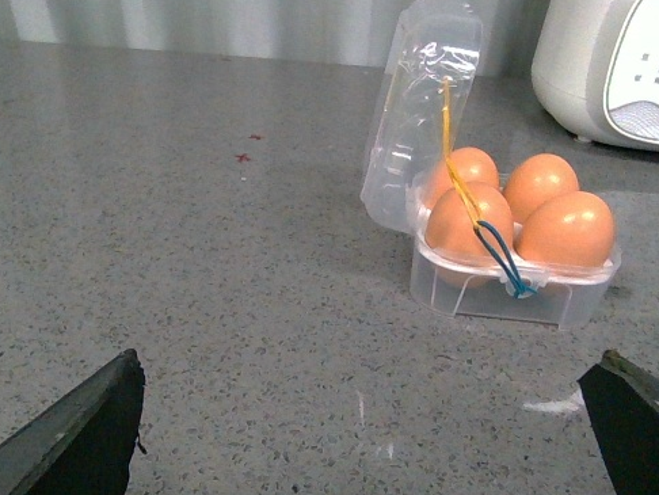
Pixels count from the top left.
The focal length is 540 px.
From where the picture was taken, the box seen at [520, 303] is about 26.5 cm away.
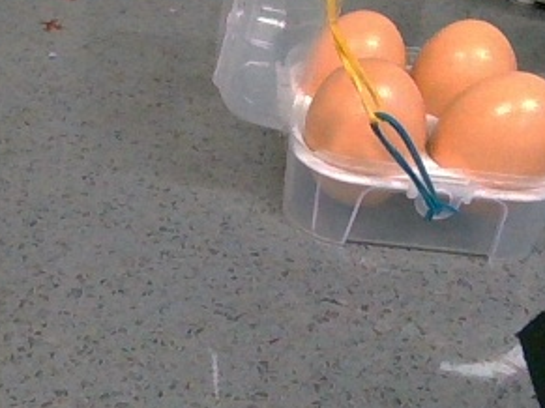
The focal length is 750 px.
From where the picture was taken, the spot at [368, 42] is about 29.3 cm away.
